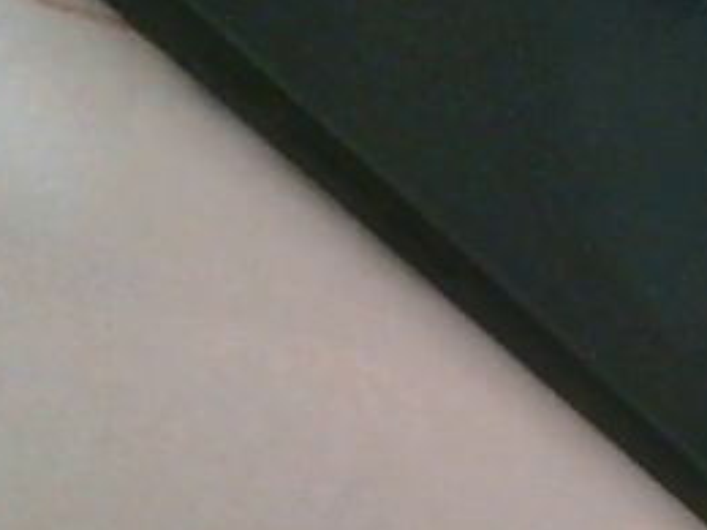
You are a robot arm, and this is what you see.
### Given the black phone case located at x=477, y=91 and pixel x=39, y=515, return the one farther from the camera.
The black phone case located at x=477, y=91.

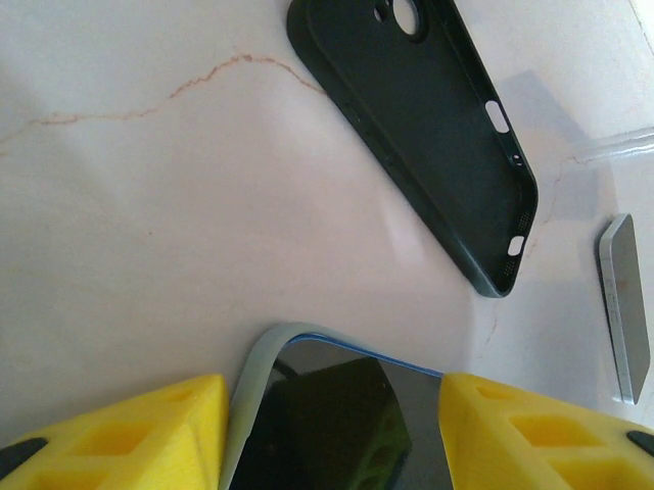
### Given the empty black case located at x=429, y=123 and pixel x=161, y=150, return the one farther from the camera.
The empty black case located at x=429, y=123.

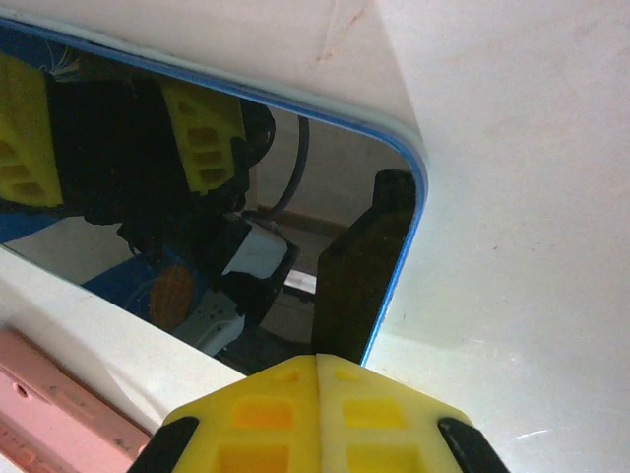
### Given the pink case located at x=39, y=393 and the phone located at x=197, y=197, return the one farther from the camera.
The pink case.

